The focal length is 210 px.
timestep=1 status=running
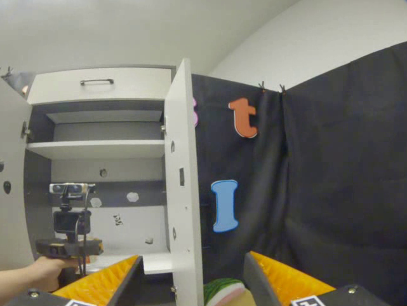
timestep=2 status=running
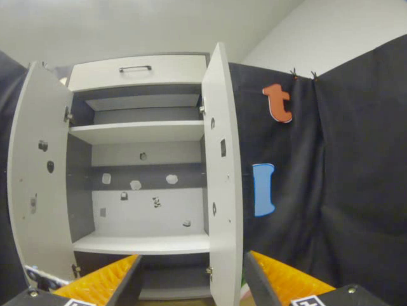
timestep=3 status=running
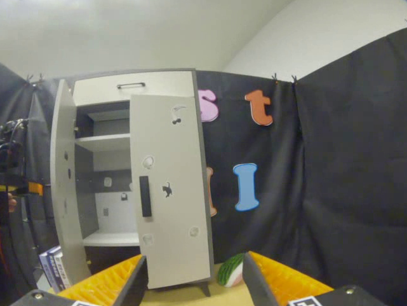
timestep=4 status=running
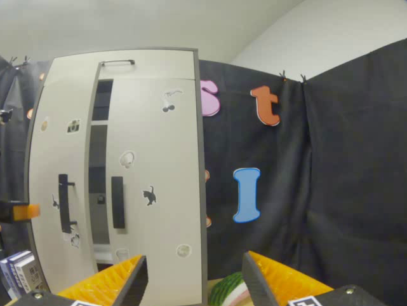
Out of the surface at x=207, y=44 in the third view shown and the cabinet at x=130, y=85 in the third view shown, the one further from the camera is the surface at x=207, y=44 in the third view shown.
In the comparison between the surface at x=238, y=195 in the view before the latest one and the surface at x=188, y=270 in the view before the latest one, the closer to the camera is the surface at x=188, y=270 in the view before the latest one.
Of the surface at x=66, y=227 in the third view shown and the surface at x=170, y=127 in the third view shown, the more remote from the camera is the surface at x=170, y=127 in the third view shown.
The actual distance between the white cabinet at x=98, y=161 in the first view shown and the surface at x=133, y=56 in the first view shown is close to 205.0 cm.
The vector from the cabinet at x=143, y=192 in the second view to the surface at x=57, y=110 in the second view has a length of 52.0 cm.
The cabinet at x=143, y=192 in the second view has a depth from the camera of 83.0 cm.
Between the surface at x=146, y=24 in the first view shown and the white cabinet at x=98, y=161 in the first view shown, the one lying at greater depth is the surface at x=146, y=24 in the first view shown.
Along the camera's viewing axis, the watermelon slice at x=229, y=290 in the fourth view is 64.0 cm out.
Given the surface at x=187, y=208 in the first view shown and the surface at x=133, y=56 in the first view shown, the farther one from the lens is the surface at x=133, y=56 in the first view shown.
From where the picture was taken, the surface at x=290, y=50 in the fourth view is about 151.7 cm away.
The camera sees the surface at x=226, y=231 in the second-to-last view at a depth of 113.2 cm.
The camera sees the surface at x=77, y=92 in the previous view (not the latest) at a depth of 70.1 cm.
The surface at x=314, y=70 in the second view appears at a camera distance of 134.1 cm.
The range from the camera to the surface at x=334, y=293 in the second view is 5.9 cm.
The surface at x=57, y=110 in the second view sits 48.9 cm from the camera.
